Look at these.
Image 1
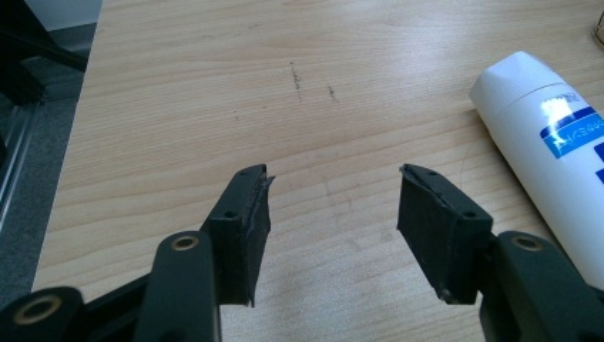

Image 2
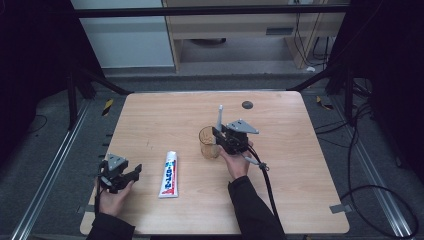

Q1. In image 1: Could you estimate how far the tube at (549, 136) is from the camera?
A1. 14 centimeters

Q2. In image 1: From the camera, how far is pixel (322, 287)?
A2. 14 centimeters

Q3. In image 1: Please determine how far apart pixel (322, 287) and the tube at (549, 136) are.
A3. 12 centimeters

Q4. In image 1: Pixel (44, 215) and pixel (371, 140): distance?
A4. 104 centimeters

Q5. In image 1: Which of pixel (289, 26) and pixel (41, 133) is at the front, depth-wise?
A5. pixel (289, 26)

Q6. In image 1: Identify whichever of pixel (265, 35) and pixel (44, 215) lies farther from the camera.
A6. pixel (44, 215)

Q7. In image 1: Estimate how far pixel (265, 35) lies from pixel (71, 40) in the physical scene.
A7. 130 centimeters

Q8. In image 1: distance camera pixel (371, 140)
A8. 18 centimeters

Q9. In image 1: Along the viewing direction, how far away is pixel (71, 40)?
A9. 116 centimeters

